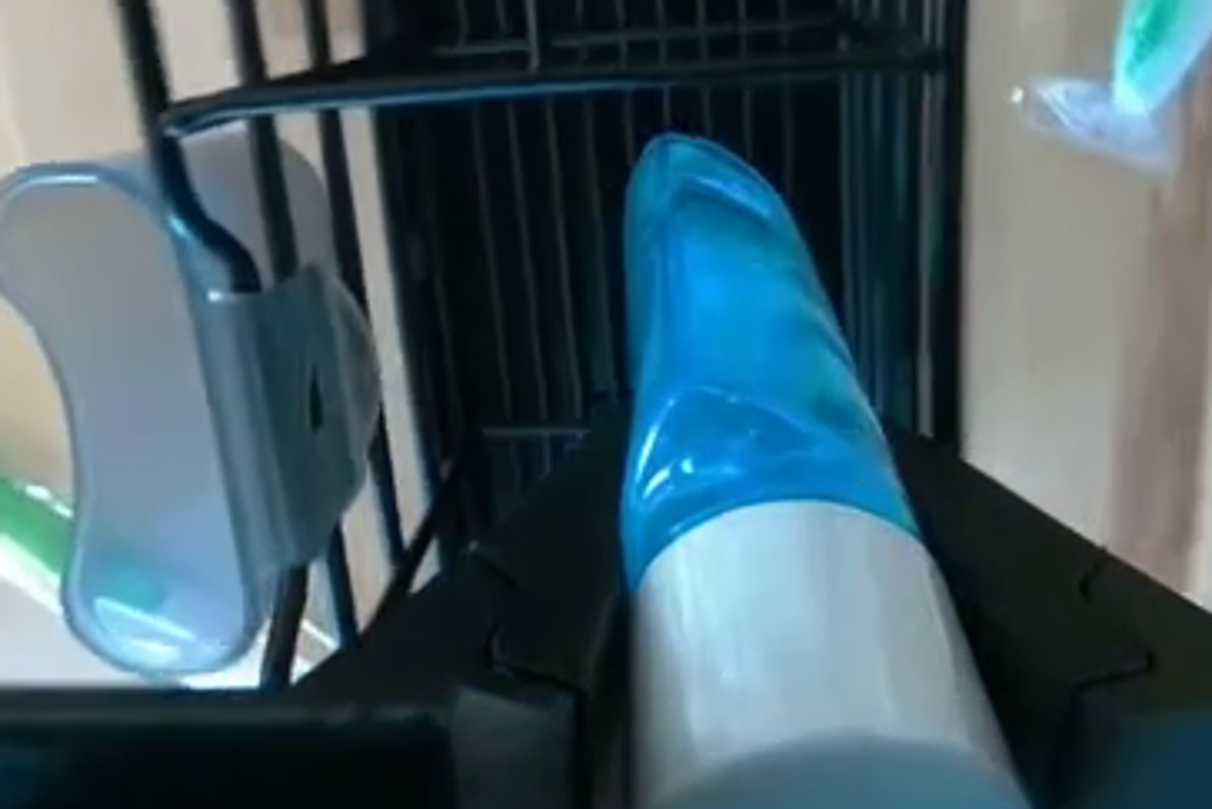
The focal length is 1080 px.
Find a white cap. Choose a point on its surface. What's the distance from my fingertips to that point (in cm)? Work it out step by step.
Where the fingertips would meet: at (749, 484), depth ≈ 11.0 cm
White cap: at (824, 767), depth ≈ 5.7 cm
Forward = object depth − fingertip depth = 5.7 − 11.0 = -5.3 cm
Right of the fingertips ≈ -0.1 cm
Down from the fingertips ≈ 0.6 cm
Total distance = √(forward² + right² + down²) = √((-5.3)² + (-0.1)² + 0.6²) = 5.3 cm
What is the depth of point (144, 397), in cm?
11.3
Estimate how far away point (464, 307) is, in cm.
19.5
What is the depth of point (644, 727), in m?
0.064
